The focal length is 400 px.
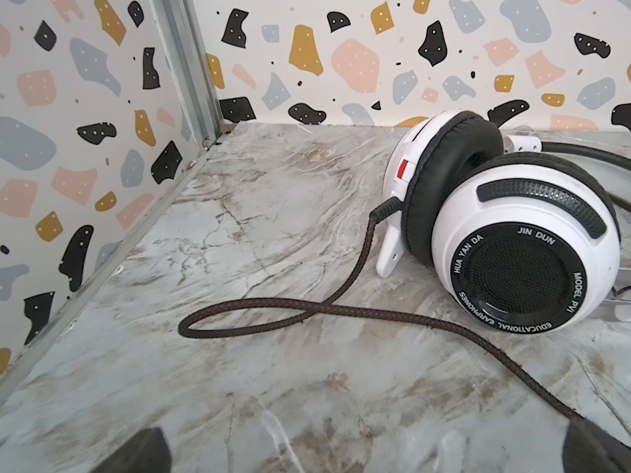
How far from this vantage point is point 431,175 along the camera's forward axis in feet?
0.74

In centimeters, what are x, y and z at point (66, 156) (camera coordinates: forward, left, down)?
(37.8, 21.2, -6.5)

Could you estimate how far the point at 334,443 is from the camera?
0.676 ft

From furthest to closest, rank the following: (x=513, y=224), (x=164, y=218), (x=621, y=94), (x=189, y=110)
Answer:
(x=189, y=110)
(x=621, y=94)
(x=164, y=218)
(x=513, y=224)

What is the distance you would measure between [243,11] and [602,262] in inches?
17.48

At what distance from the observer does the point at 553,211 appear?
0.18 m

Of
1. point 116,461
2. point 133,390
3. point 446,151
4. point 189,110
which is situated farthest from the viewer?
point 189,110

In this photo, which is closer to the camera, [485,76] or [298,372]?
[298,372]

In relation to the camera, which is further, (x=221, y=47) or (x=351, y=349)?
(x=221, y=47)

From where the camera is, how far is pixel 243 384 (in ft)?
0.79

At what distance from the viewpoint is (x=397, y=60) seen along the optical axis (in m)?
0.46

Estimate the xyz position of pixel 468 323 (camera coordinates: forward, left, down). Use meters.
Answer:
(0.244, -0.098, 0.052)

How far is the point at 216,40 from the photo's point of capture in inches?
19.51

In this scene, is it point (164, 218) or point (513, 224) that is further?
point (164, 218)

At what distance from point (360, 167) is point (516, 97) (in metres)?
0.22

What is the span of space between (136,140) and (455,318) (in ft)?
1.23

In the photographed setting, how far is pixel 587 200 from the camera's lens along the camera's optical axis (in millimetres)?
179

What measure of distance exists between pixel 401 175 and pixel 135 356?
0.20m

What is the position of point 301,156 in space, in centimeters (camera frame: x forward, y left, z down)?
(43.2, 1.2, -8.0)

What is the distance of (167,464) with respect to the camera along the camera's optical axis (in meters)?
0.10

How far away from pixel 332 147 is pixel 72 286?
10.76 inches

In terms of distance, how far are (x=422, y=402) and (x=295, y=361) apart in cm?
7.8

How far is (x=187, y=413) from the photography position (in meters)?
0.23
